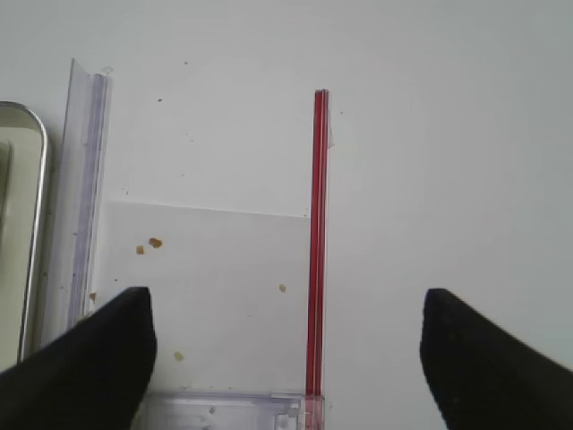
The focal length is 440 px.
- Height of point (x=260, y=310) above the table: 0.0 in
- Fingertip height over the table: 7.4 in
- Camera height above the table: 12.3 in
